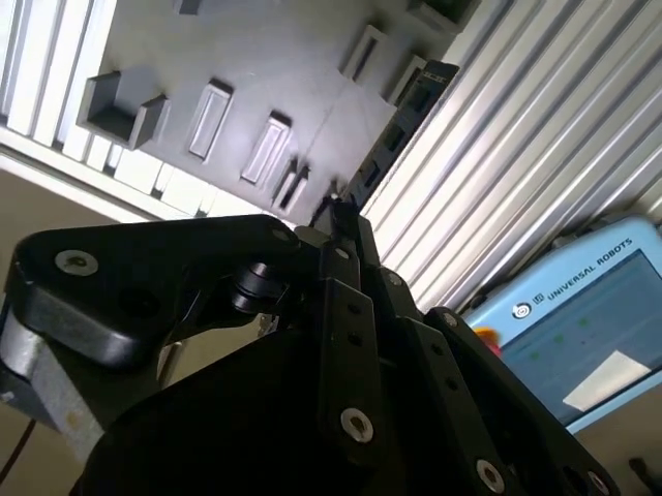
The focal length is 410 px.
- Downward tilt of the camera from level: 60°
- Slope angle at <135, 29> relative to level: 3°
